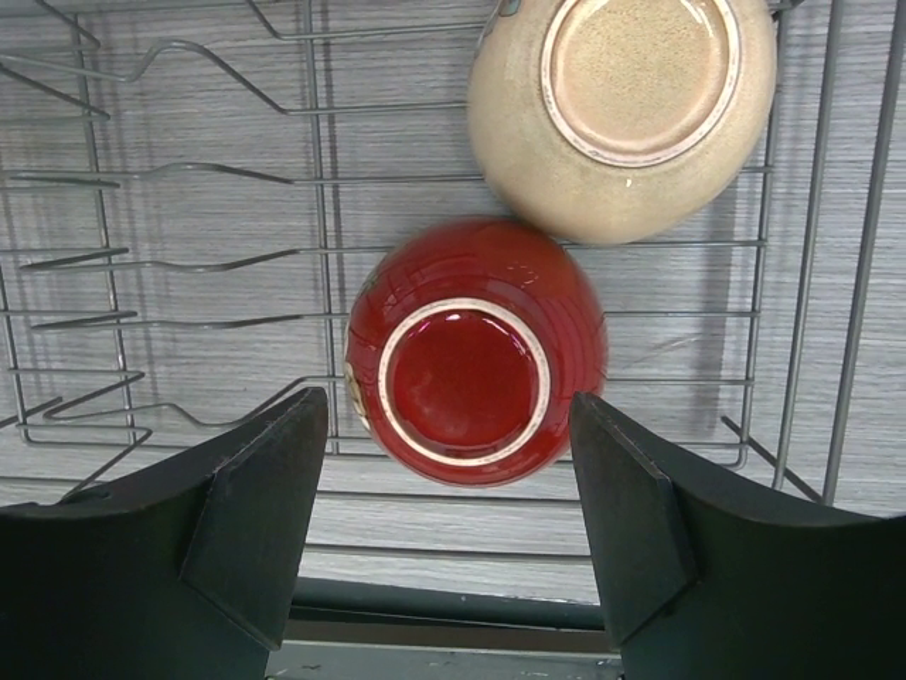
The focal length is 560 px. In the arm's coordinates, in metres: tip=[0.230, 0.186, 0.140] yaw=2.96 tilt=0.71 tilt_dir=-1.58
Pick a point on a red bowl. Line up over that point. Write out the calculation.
Red bowl: at (476, 339)
Spot straight below the gripper: (463, 373)
Offset right in the image ≈ 0.004 m
Offset up in the image ≈ 0.012 m
Image right, in the arm's axes = (cos(yaw), sin(yaw)) = (cos(2.96), sin(2.96)) = (-0.984, 0.181)
Image up, in the arm's axes = (-sin(yaw), cos(yaw)) = (-0.181, -0.984)
Move = offset right * image right + offset up * image up = 0.004 * (-0.984, 0.181) + 0.012 * (-0.181, -0.984) = (-0.006, -0.011) m
Goal = tip + move = (0.230, 0.186) + (-0.006, -0.011) = (0.224, 0.175) m
Length of the move = sqrt((-0.006)^2 + (-0.011)^2) = 0.013 m
Lined up already (within 0.02 m)? 0.013 < 0.02, so yes
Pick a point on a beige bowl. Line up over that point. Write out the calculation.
Beige bowl: at (617, 112)
Spot straight below the gripper: (463, 373)
Offset right in the image ≈ 0.046 m
Offset up in the image ≈ 0.083 m
Image right, in the arm's axes = (cos(yaw), sin(yaw)) = (cos(2.96), sin(2.96)) = (-0.984, 0.181)
Image up, in the arm's axes = (-sin(yaw), cos(yaw)) = (-0.181, -0.984)
Move = offset right * image right + offset up * image up = 0.046 * (-0.984, 0.181) + 0.083 * (-0.181, -0.984) = (-0.060, -0.073) m
Goal = tip + move = (0.230, 0.186) + (-0.060, -0.073) = (0.170, 0.113) m
Length of the move = sqrt((-0.060)^2 + (-0.073)^2) = 0.094 m
Lined up already (within 0.02 m)? 0.094 >= 0.02, so no
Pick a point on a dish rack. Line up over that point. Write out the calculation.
Dish rack: at (215, 163)
Spot straight below the gripper: (463, 373)
Offset right in the image ≈ -0.135 m
Offset up in the image ≈ 0.080 m
Image right, in the arm's axes = (cos(yaw), sin(yaw)) = (cos(2.96), sin(2.96)) = (-0.984, 0.181)
Image up, in the arm's axes = (-sin(yaw), cos(yaw)) = (-0.181, -0.984)
Move = offset right * image right + offset up * image up = -0.135 * (-0.984, 0.181) + 0.080 * (-0.181, -0.984) = (0.118, -0.103) m
Goal = tip + move = (0.230, 0.186) + (0.118, -0.103) = (0.348, 0.083) m
Length of the move = sqrt(0.118^2 + (-0.103)^2) = 0.157 m
Lined up already (within 0.02 m)? 0.157 >= 0.02, so no
